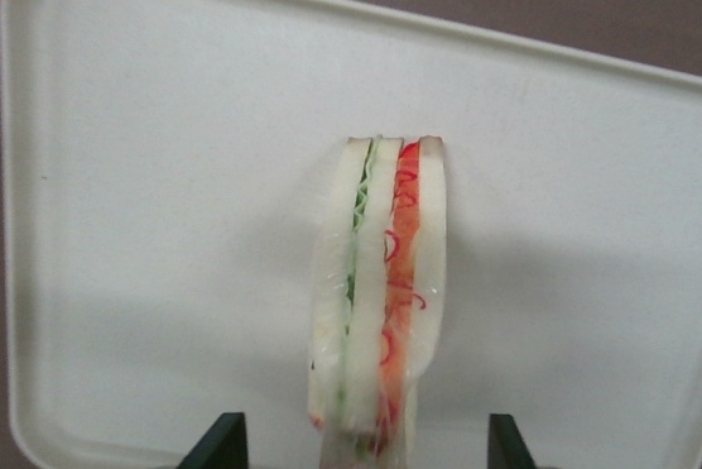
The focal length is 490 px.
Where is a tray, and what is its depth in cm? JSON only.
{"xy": [152, 214], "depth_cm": 24.4}
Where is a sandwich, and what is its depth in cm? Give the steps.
Position in the image: (379, 304)
Edge pixels: (312, 303), (442, 308)
Size in the image = √((442 - 312)² + (308 - 303)²) = 130 px
Actual size ≈ 4.9 cm
Distance from the camera = focal length · actual size / size in the image = 490 · 4.9 / 130 = 18.5 cm
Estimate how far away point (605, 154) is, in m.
0.240
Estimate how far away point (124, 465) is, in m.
0.278
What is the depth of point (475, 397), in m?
0.273
